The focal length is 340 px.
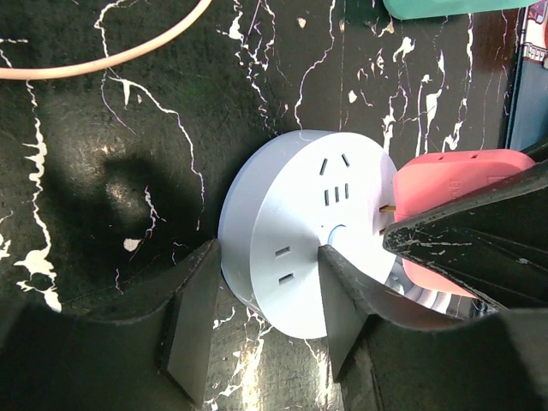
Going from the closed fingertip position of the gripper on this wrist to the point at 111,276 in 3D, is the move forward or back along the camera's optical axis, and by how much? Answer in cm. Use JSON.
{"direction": "back", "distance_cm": 1.9}

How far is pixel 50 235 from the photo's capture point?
0.12 m

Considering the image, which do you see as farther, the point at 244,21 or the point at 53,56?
the point at 244,21

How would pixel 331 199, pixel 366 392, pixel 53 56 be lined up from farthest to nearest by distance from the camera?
pixel 331 199 → pixel 53 56 → pixel 366 392

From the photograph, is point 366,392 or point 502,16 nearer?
point 366,392

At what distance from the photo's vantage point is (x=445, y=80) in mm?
235

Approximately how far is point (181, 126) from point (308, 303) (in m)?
0.10

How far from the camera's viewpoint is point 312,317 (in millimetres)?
157

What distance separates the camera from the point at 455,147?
26.0cm

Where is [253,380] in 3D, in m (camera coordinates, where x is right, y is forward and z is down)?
(-0.012, 0.185, 0.096)

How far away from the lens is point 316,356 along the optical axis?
0.695 ft

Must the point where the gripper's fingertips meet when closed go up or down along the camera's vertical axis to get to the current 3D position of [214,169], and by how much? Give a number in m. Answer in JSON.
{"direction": "up", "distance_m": 0.036}

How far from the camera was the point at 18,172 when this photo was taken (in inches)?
4.20

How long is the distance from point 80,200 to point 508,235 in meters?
0.16

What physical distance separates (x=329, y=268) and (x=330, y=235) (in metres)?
0.03

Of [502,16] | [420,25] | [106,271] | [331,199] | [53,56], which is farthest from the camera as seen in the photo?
[502,16]

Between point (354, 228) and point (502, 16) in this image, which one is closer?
point (354, 228)

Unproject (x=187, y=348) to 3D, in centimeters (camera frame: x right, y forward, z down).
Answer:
(-2.3, 8.6, 3.6)

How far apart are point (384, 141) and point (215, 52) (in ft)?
0.40

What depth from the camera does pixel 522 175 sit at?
114 millimetres

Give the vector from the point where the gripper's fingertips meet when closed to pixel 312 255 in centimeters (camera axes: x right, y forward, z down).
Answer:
(1.8, 0.0, 0.2)

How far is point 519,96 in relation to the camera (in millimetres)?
297

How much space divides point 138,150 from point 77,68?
33 millimetres

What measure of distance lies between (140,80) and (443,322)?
122 mm

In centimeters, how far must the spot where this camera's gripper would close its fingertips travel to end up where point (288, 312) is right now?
2.8

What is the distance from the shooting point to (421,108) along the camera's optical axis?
22.5cm

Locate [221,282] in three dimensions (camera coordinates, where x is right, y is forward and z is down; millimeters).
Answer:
(-26, 160, 35)
